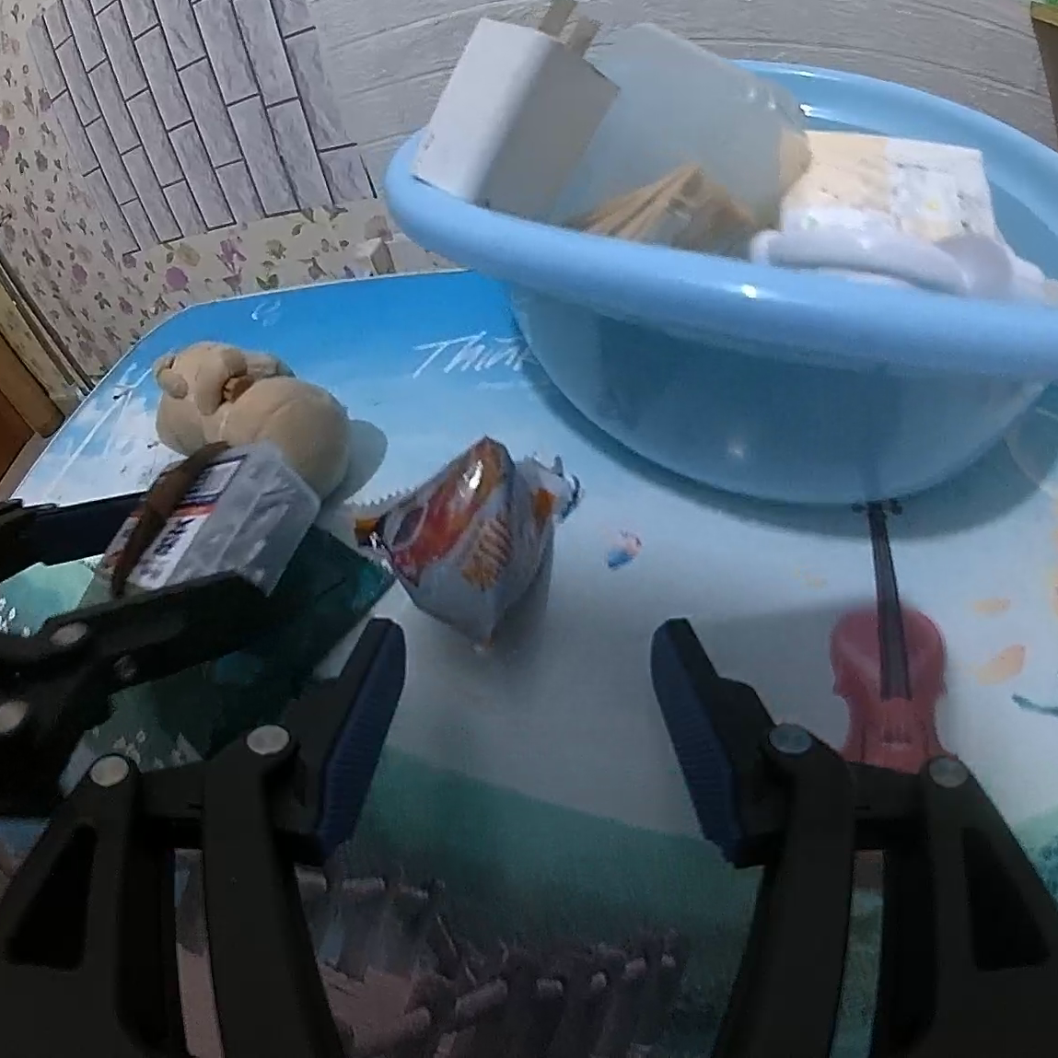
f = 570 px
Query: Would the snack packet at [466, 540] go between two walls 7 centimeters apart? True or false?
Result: true
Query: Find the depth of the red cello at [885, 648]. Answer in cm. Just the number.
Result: 12.0
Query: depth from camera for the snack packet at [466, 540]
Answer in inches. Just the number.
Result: 5.3
